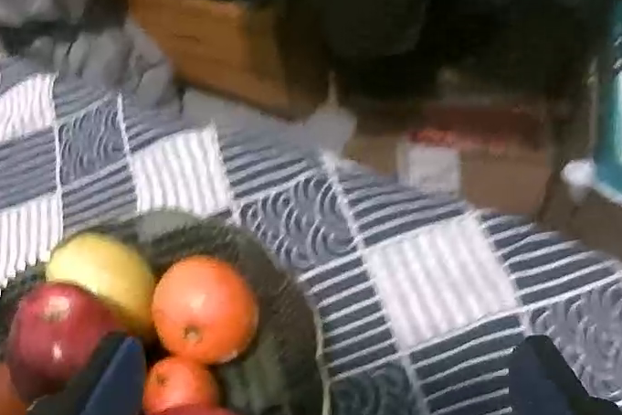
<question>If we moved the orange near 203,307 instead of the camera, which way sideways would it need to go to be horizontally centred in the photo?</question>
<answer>right</answer>
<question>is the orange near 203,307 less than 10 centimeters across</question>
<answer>yes</answer>
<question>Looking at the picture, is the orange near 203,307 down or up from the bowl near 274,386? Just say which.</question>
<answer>up</answer>
